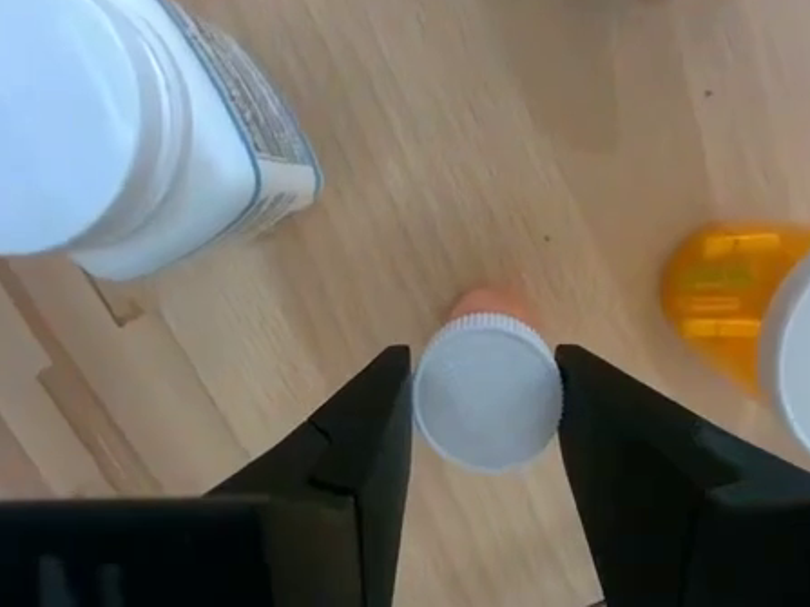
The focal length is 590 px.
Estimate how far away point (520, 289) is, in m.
0.169
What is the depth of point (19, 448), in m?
0.335
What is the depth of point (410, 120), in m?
0.163
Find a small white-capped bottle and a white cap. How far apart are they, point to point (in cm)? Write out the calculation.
Small white-capped bottle: at (86, 134), depth: about 8.2 cm
White cap: at (488, 381), depth: about 9.9 cm
Offset across the image: about 6.8 cm
Depth offset = 9.9 - 8.2 = 1.7 cm
Distance = sqrt(offset across the image^2 + depth offset^2) = sqrt(6.8^2 + 1.7^2) = 7.0 cm
